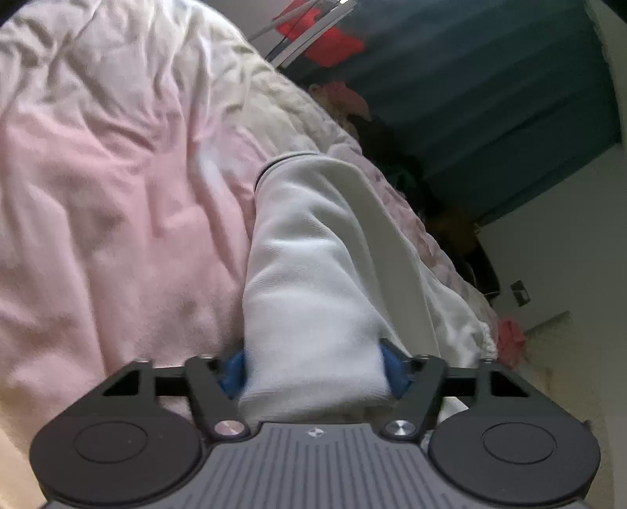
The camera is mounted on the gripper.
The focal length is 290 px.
| nearer of the point at (x=207, y=369) and the point at (x=99, y=225) | point at (x=207, y=369) |
| less depth (the point at (x=343, y=43) vs the point at (x=202, y=39)) | point at (x=202, y=39) |
| range to the point at (x=548, y=173) (centimetres) | 146.3 |
| direct distance the point at (x=202, y=39)–the point at (x=548, y=173) (centimetres) | 216.3 |
| the point at (x=207, y=369) / the point at (x=177, y=139) distance (centimetres) | 21.4 |
| more distant: the point at (x=177, y=139) or the point at (x=116, y=114) | point at (x=177, y=139) |
